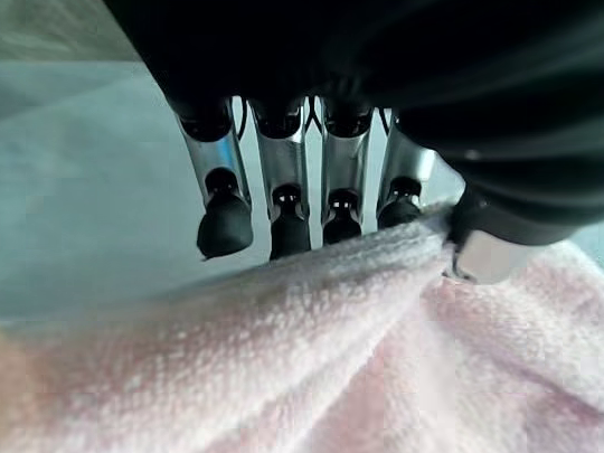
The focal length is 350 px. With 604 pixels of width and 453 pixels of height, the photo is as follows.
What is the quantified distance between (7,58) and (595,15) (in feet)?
0.92

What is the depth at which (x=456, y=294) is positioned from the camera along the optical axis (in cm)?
15.2

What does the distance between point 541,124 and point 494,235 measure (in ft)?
0.13

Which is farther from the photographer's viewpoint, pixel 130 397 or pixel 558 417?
pixel 558 417

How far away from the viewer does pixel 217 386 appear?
111 millimetres

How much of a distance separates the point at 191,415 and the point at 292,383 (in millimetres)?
34

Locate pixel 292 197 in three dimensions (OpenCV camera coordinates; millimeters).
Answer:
(-4, -13, 158)

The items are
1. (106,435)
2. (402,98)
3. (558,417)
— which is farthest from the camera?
(558,417)

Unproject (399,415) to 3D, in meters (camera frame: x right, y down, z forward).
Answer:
(0.043, 0.083, 0.145)

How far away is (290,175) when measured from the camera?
0.502ft

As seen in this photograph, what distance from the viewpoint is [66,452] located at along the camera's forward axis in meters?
0.10

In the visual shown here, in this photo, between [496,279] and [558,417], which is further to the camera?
[558,417]

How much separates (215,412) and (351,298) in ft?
0.19

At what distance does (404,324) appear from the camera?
15.3 centimetres

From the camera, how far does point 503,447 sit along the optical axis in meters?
0.15

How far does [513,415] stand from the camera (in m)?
0.15

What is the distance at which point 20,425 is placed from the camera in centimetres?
9.7

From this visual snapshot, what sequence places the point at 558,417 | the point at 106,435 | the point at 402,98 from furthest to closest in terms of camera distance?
the point at 558,417 > the point at 106,435 > the point at 402,98

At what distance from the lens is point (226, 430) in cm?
11.7

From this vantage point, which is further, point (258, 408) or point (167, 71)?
point (258, 408)

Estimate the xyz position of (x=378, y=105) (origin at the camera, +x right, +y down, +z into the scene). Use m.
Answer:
(0.015, -0.024, 0.071)

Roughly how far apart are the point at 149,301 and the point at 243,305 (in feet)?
0.16

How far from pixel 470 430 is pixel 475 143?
0.14 metres
